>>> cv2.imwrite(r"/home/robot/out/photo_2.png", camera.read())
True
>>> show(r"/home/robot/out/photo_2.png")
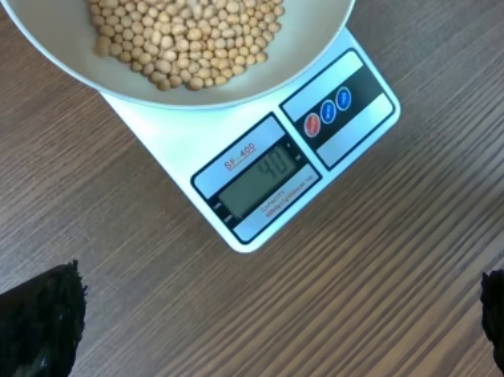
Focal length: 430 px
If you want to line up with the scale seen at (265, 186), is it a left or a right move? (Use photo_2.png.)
left
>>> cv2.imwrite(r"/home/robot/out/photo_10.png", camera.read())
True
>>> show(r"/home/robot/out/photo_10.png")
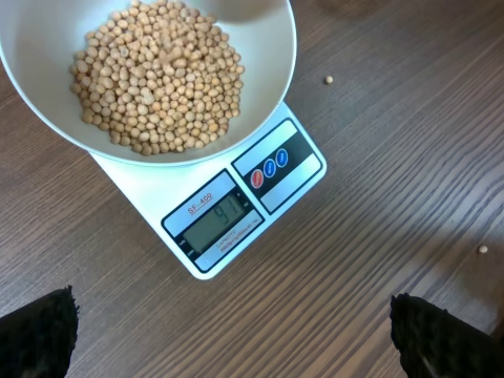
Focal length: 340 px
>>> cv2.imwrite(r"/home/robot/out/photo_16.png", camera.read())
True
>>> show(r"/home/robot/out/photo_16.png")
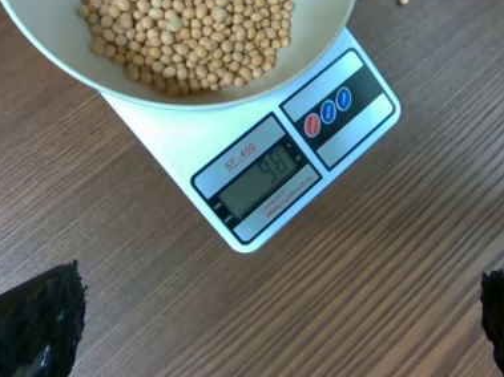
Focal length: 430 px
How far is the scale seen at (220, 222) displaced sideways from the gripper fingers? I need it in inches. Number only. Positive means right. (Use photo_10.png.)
-0.7
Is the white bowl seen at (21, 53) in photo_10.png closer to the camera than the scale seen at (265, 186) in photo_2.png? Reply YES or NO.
YES
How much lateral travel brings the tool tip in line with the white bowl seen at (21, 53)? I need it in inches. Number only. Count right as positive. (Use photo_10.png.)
-4.7
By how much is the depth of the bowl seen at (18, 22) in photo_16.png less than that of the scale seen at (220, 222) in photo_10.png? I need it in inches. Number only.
4.1
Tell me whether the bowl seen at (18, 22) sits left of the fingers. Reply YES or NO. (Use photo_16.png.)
YES
